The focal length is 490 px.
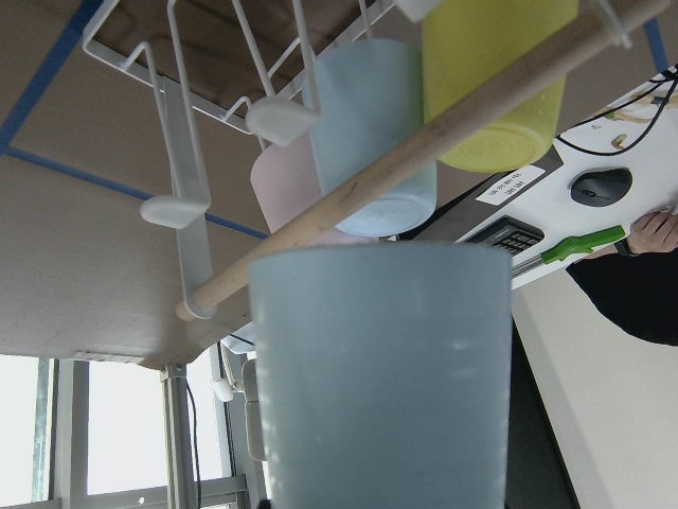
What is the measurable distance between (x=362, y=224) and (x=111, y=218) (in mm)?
304

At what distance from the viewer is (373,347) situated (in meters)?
0.098

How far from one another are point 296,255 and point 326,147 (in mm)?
158

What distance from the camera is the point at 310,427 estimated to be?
103 millimetres

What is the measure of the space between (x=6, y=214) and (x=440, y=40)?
393 millimetres

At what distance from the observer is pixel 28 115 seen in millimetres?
339

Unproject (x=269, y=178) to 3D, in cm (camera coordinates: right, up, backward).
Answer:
(-4.4, 4.6, -30.2)

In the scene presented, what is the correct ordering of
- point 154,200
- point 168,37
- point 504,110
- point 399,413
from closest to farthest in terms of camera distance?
1. point 399,413
2. point 504,110
3. point 154,200
4. point 168,37

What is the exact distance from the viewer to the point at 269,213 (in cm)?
30.6

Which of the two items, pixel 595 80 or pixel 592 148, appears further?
pixel 592 148

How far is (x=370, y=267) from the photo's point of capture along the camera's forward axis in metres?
0.098

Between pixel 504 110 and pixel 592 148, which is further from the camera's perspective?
pixel 592 148

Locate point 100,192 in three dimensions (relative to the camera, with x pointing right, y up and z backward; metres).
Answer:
(-0.208, 0.052, -0.424)

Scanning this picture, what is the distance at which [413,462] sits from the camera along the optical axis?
0.099 meters

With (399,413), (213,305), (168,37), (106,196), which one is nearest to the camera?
(399,413)

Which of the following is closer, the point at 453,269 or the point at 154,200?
the point at 453,269

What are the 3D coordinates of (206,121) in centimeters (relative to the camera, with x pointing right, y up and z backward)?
(-10.4, 10.2, -38.0)

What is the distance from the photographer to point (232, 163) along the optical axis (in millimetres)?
429

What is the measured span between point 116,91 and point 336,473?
32.4cm

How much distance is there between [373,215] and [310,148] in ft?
0.211

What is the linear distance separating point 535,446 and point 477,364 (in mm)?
490

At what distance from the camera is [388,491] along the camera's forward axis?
9.8 cm

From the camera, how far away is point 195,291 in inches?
10.31
